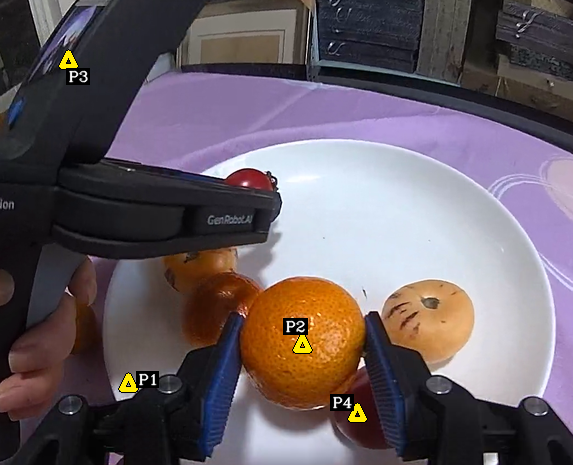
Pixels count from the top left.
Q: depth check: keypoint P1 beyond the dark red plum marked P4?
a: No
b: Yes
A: b: Yes
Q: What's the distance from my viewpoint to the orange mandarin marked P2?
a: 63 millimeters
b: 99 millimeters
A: b: 99 millimeters
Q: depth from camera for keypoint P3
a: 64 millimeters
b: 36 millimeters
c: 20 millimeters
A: a: 64 millimeters
